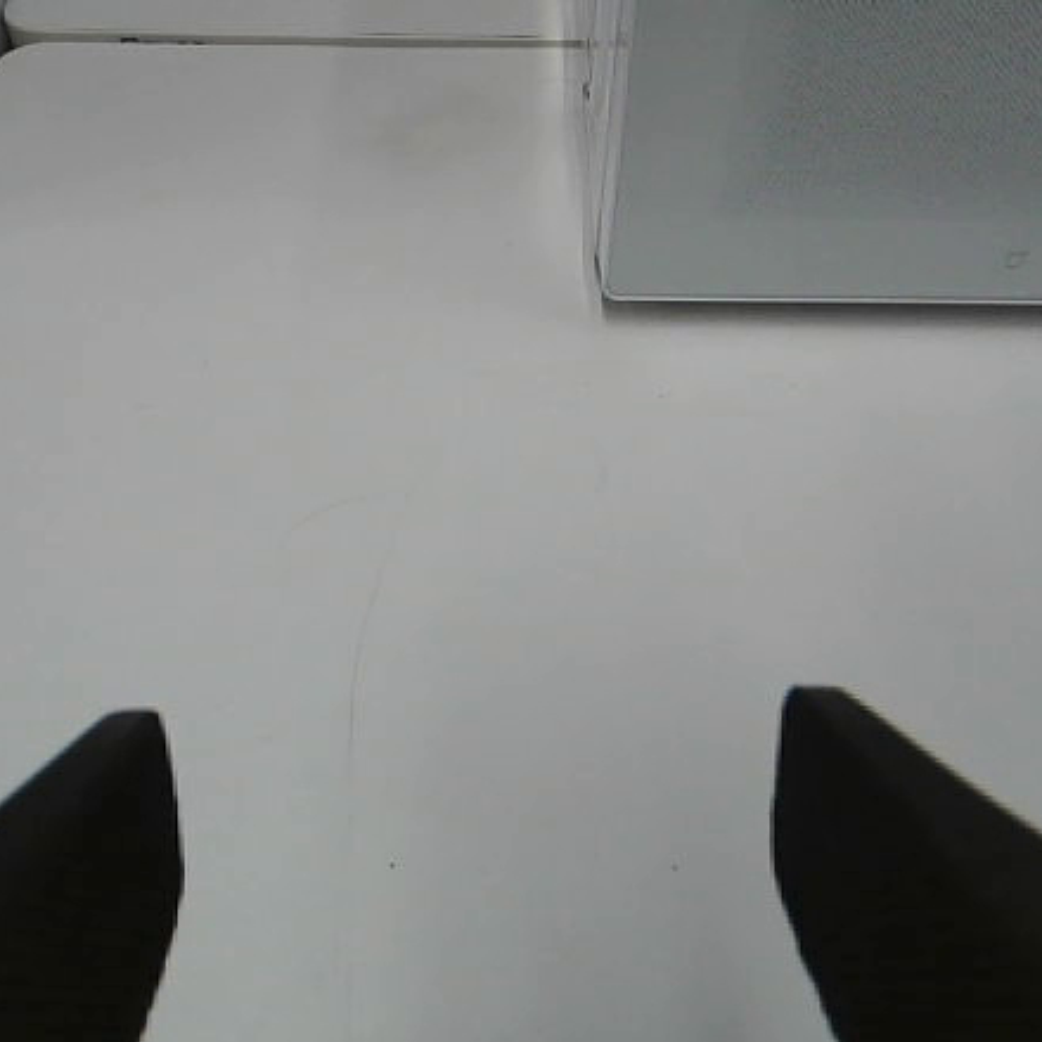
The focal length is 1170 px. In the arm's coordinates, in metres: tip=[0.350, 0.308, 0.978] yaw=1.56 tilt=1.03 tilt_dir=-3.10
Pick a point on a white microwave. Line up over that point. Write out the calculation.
White microwave: at (905, 140)
Spot straight below the gripper: below the picture
Gap right in the picture ~ 0.155 m
Gap up in the picture ~ 0.344 m
Picture right, in the arm's axes = (cos(yaw), sin(yaw)) = (cos(1.56), sin(1.56)) = (0.011, 1.000)
Picture up, in the arm's axes = (-sin(yaw), cos(yaw)) = (-1.000, 0.011)
Move = gap right * picture right + gap up * picture up = 0.155 * (0.011, 1.000) + 0.344 * (-1.000, 0.011) = (-0.342, 0.159) m
Goal = tip + move = (0.350, 0.308) + (-0.342, 0.159) = (0.008, 0.467) m
Length of the move = sqrt((-0.342)**2 + 0.159**2) = 0.377 m
Lined up before the move (within 0.02 m)? 0.377 >= 0.02, so no
